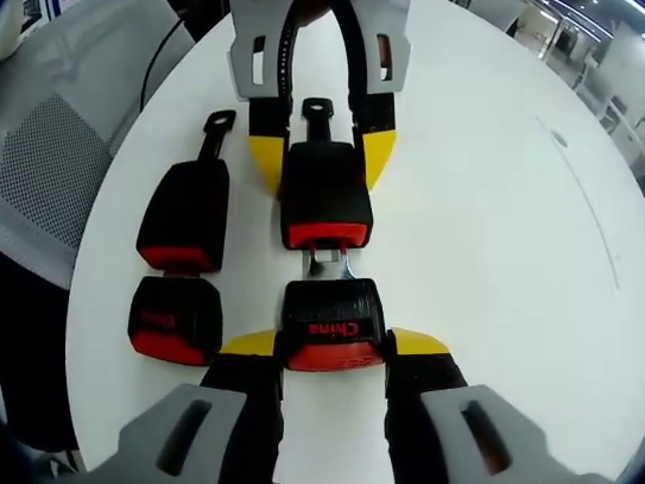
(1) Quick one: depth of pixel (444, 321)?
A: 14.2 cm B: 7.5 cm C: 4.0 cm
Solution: A
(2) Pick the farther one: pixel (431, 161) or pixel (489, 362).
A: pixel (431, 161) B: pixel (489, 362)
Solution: A
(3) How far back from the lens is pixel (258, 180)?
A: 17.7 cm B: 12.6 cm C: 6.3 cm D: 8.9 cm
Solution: A
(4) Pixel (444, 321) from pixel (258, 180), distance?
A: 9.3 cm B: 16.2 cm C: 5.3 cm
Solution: B
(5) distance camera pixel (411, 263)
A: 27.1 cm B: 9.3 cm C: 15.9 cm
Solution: C
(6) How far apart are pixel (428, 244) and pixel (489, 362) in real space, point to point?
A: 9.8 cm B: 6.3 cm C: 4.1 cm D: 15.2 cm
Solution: A
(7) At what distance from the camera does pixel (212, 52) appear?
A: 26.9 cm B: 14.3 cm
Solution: A
